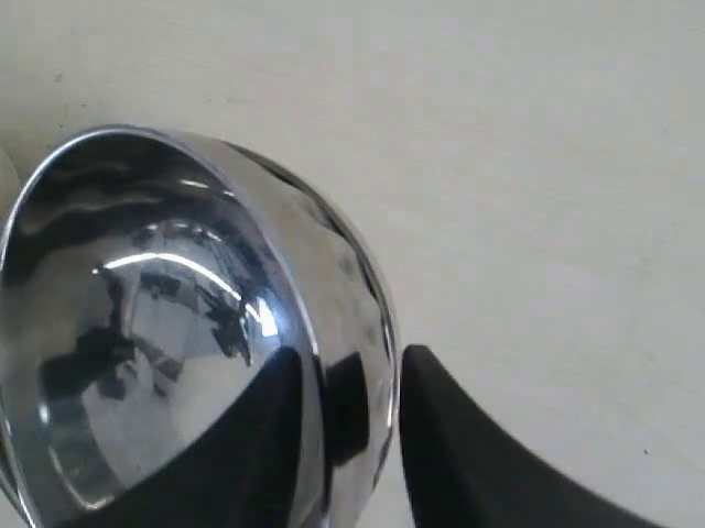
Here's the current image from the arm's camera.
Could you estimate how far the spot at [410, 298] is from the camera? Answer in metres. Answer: 0.211 m.
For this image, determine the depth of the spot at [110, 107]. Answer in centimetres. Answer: 23.5 cm.
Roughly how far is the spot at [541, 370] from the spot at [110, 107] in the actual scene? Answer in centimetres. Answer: 20.6 cm.
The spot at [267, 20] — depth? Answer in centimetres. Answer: 22.1 cm.
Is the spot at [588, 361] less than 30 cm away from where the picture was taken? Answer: Yes.
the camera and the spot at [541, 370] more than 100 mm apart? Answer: Yes.
